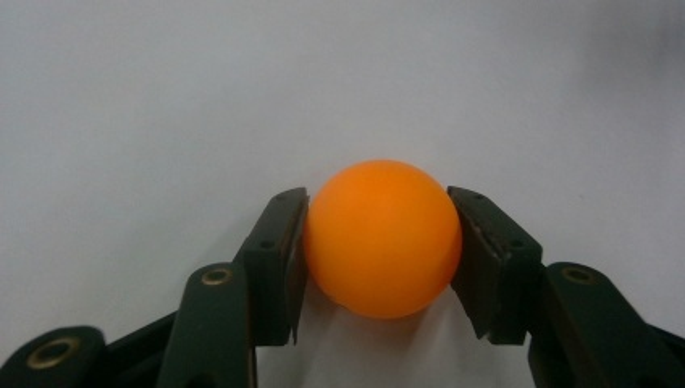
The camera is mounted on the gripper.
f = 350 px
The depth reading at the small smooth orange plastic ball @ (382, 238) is seven centimetres.
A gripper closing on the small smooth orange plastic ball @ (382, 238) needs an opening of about four centimetres.
